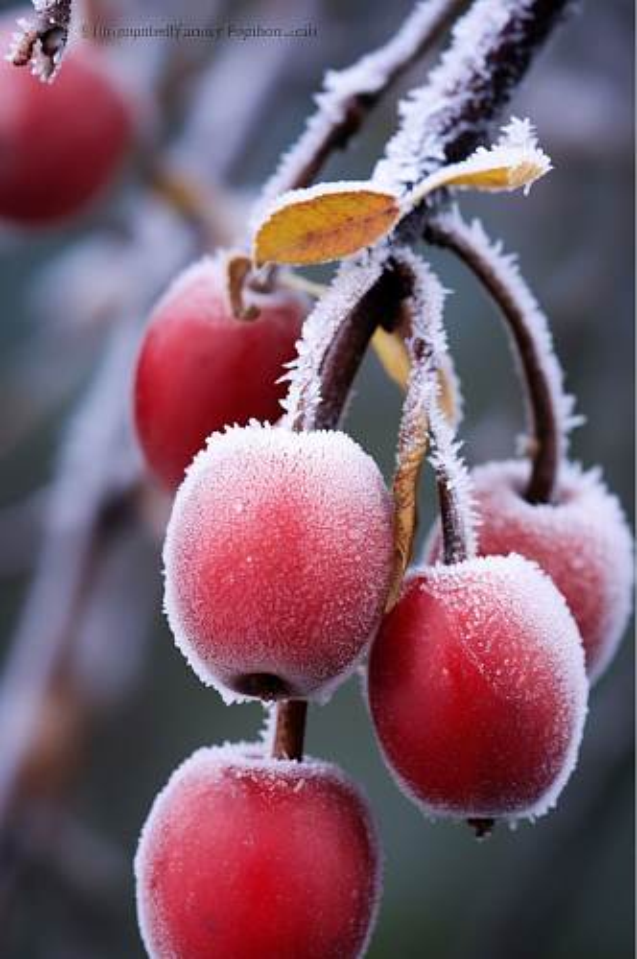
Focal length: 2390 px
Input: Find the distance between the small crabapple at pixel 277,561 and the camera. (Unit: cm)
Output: 21.9
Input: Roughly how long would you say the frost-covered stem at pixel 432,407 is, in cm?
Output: 3.1
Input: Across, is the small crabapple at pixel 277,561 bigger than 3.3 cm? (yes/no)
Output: no
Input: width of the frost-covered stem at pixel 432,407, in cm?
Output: 0.3
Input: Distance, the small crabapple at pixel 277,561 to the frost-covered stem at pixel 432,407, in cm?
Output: 2.3
